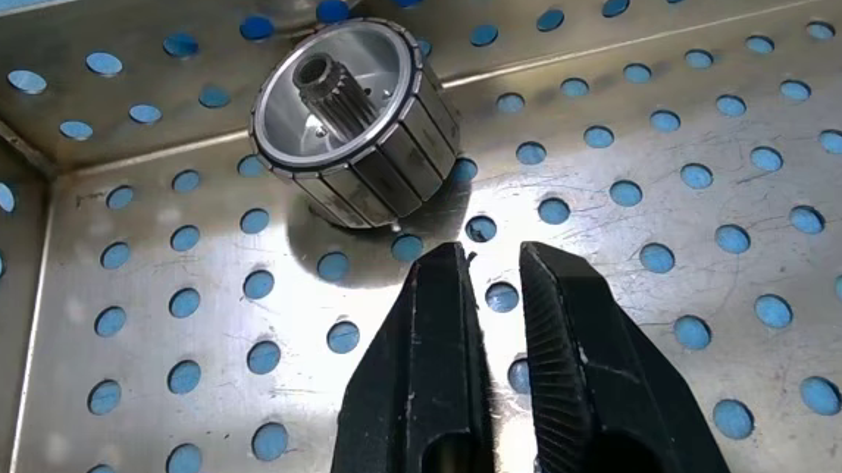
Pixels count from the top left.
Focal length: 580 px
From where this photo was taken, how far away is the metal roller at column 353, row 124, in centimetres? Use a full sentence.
From where the picture was taken, the metal roller at column 353, row 124 is about 9.8 centimetres away.
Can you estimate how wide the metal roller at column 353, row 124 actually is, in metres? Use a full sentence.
The width of the metal roller at column 353, row 124 is 0.036 metres.
